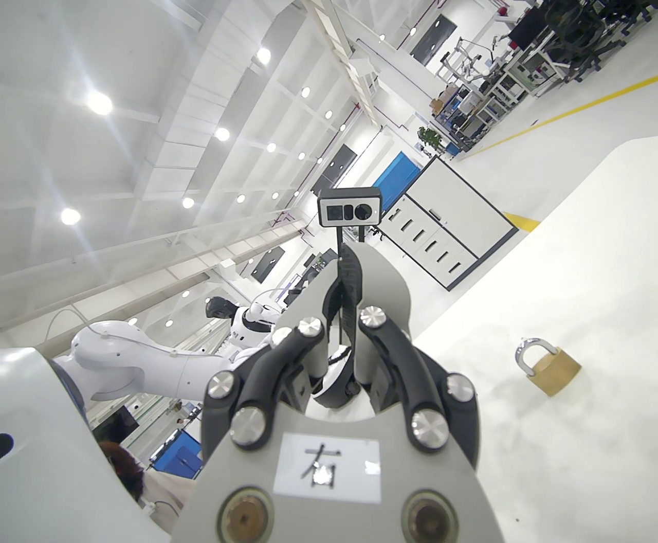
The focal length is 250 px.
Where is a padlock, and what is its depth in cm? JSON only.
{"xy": [547, 368], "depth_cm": 22.9}
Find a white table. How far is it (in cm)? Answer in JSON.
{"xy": [590, 256], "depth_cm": 30.1}
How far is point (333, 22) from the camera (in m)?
3.55
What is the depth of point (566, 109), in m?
2.63
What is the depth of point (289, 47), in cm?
394.6
